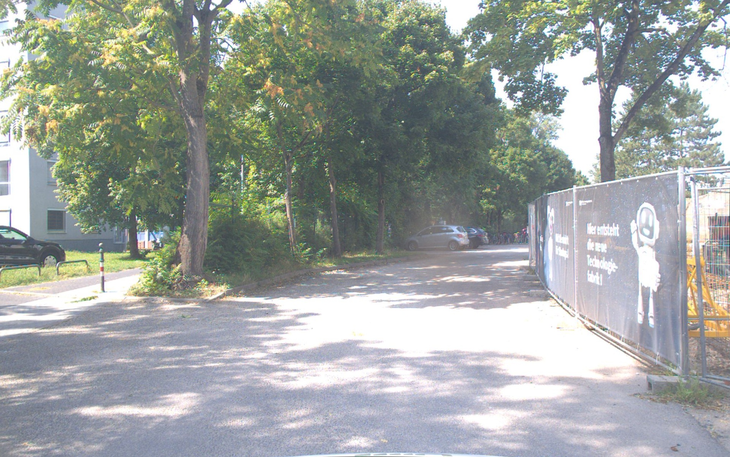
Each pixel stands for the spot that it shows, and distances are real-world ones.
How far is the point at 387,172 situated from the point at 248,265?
11145 mm

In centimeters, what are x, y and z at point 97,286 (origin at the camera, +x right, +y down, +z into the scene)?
(-672, 144, 1512)

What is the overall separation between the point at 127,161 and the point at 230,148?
260 centimetres

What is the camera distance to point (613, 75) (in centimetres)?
1388

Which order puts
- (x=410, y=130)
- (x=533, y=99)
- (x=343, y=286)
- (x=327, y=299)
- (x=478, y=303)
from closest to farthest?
1. (x=478, y=303)
2. (x=327, y=299)
3. (x=343, y=286)
4. (x=533, y=99)
5. (x=410, y=130)

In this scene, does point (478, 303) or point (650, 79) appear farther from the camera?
point (650, 79)

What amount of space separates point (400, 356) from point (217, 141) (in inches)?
374

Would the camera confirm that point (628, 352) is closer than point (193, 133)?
Yes

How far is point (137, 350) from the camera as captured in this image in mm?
7723

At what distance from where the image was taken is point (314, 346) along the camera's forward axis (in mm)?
7952

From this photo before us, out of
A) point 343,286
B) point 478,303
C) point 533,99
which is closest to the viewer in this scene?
point 478,303

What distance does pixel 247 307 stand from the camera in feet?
37.9

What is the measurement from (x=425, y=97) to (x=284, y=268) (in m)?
12.3

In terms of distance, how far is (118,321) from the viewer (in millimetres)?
10074

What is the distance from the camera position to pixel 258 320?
1007 cm

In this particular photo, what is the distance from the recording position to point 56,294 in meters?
13.5

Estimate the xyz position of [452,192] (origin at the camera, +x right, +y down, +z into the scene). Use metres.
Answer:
(5.97, -2.25, 44.88)

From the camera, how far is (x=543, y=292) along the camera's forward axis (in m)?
12.5

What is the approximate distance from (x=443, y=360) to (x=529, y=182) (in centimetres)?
5742

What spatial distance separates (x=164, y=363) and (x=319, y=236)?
1805cm

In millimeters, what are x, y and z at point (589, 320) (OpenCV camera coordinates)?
(3113, 1308, 8768)

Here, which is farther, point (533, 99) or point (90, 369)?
point (533, 99)

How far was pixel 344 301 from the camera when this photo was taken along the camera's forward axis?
12.4m
